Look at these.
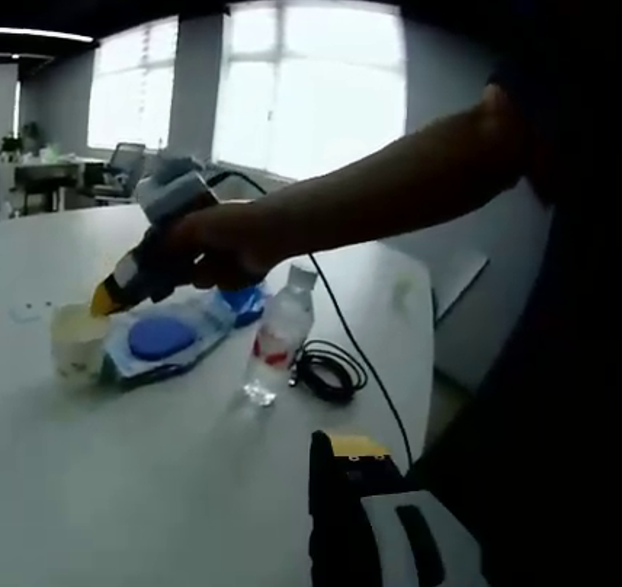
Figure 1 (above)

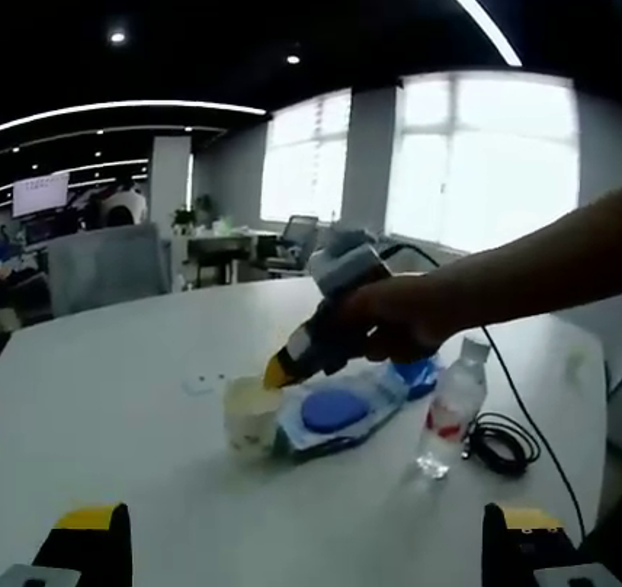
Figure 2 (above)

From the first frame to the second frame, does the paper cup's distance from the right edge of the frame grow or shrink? shrink
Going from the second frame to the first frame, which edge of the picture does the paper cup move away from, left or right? right
